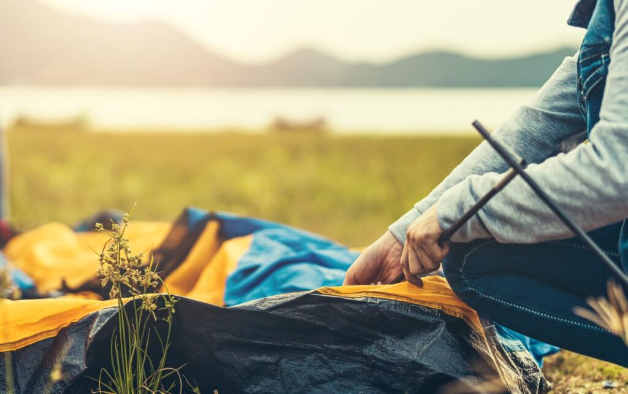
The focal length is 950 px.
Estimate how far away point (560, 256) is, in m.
1.326
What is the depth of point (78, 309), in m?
1.417
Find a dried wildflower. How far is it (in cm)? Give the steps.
Pixel: (126, 267)
Opposite edges: (100, 224), (151, 310)
Apparent size = sqrt((151 - 100)^2 + (310 - 224)^2) = 100 px
Physical size ≈ 14.2 cm
Distance = focal length * physical size / apparent size = 950 * 14.2 / 100 = 134.9 cm
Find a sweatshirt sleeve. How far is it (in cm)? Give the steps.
Pixel: (520, 135)
Opposite edges: (395, 235), (574, 92)
Apparent size = sqrt((574 - 395)^2 + (235 - 92)^2) = 229 px
Physical size ≈ 35.5 cm
Distance = focal length * physical size / apparent size = 950 * 35.5 / 229 = 147.3 cm
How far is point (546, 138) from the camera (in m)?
1.461
